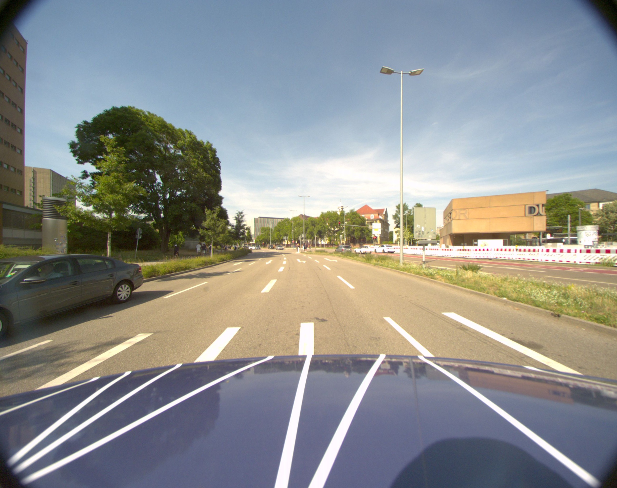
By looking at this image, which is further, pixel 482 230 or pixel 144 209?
pixel 482 230

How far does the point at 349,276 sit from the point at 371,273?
1.52m

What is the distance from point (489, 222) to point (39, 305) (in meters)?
37.0

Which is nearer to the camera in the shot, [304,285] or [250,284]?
[304,285]

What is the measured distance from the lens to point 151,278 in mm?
11060

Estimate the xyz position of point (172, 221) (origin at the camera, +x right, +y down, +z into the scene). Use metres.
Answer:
(-17.12, -3.14, 27.12)

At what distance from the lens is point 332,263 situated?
18.5 meters

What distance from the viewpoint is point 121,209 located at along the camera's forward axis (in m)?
9.31

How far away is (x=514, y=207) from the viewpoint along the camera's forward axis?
87.2 ft

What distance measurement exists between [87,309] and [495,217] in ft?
121

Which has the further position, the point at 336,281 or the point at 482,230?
the point at 482,230

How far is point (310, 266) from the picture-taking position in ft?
54.3

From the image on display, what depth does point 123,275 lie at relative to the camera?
6299mm

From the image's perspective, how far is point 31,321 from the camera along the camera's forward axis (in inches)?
162

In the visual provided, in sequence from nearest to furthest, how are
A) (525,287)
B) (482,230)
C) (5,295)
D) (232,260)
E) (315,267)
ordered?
(5,295)
(525,287)
(315,267)
(232,260)
(482,230)

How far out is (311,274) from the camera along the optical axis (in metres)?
12.1

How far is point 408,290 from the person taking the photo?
7.54 m

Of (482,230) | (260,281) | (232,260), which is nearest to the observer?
(260,281)

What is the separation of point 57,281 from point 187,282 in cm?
568

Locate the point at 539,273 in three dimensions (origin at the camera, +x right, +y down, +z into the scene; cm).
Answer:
(1183, 141, 1115)

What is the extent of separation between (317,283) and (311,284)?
0.30 metres

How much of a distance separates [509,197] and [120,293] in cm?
3721

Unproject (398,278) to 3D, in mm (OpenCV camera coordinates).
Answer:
(4034, 1470, 9872)
